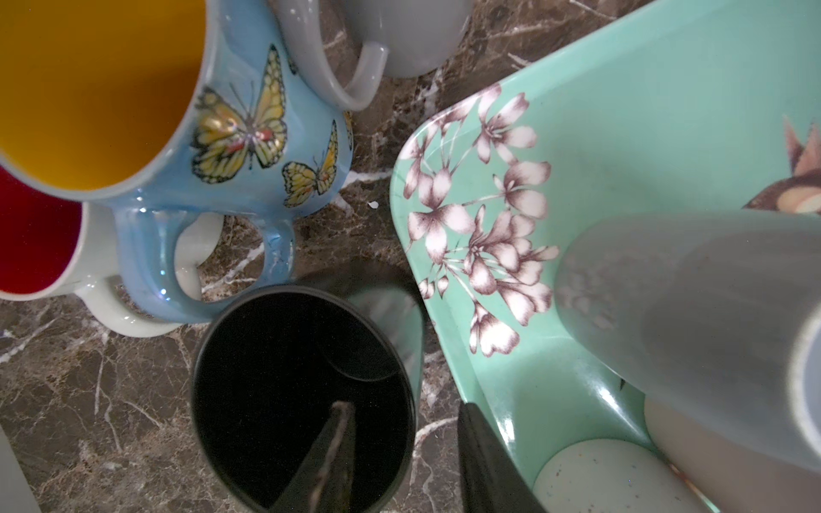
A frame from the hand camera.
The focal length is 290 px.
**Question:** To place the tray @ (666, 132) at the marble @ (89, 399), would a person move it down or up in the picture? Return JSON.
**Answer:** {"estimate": "down"}

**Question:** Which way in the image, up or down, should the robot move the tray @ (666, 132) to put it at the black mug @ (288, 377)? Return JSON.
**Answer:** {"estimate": "down"}

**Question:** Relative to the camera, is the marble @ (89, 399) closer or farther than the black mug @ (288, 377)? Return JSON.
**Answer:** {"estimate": "farther"}

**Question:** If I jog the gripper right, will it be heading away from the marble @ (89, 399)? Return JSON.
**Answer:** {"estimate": true}

